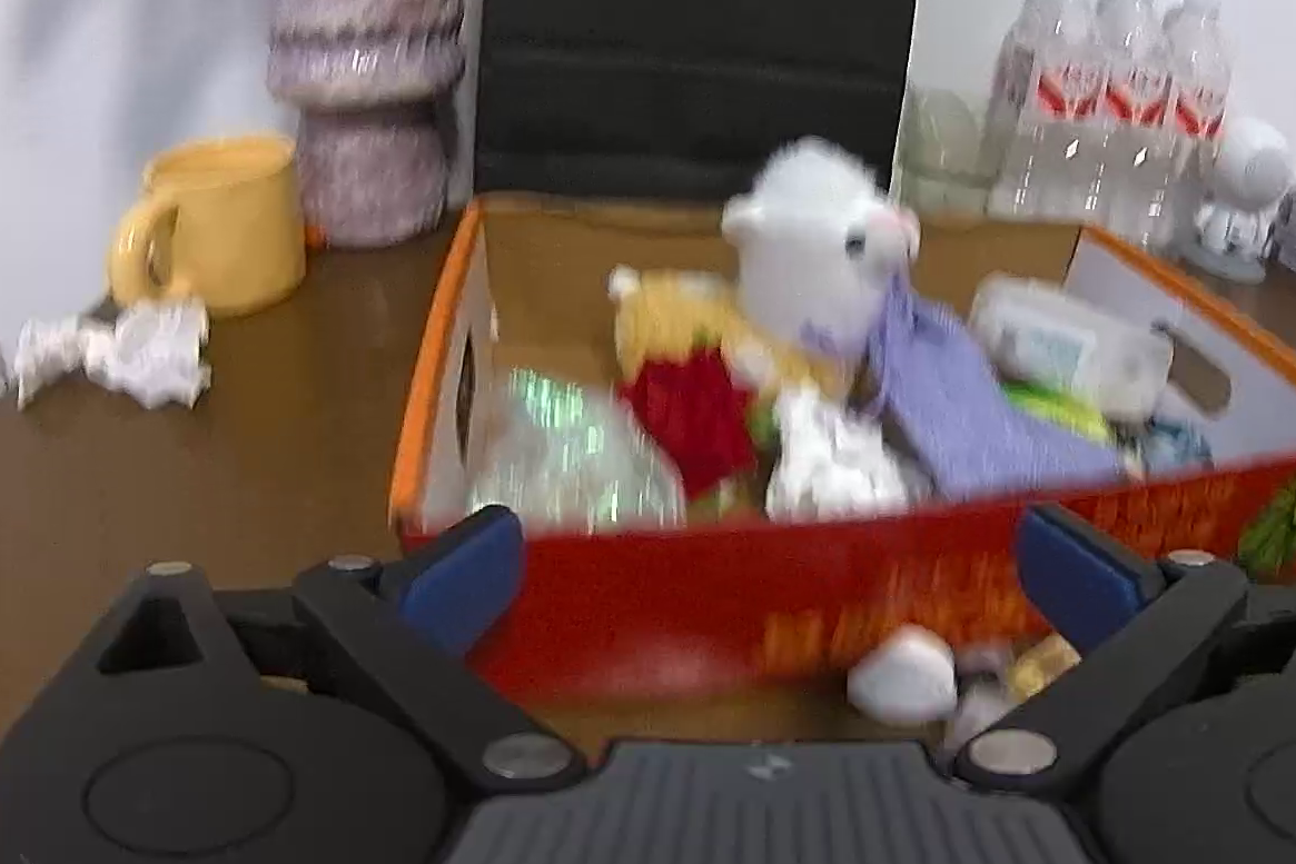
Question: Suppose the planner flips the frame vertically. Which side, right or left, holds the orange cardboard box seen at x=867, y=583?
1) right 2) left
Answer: 1) right

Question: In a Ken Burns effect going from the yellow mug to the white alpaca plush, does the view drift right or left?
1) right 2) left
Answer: 1) right

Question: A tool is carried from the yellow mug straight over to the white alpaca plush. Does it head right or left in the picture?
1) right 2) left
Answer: 1) right

